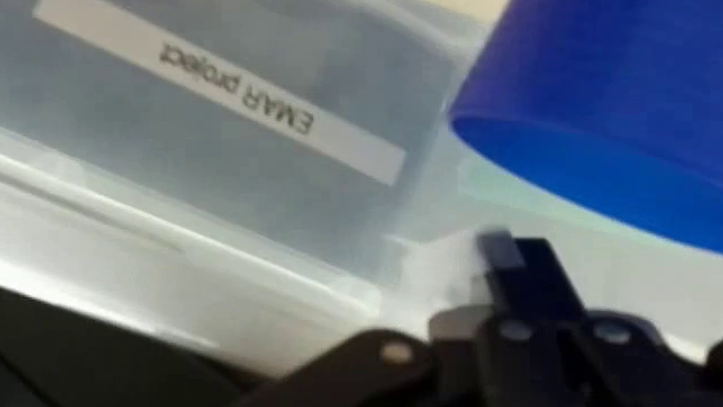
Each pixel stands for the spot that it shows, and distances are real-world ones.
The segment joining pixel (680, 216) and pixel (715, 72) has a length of 6 cm.
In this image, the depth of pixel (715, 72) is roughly 15 cm.
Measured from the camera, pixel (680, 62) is 15 cm away.
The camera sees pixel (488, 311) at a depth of 14 cm.
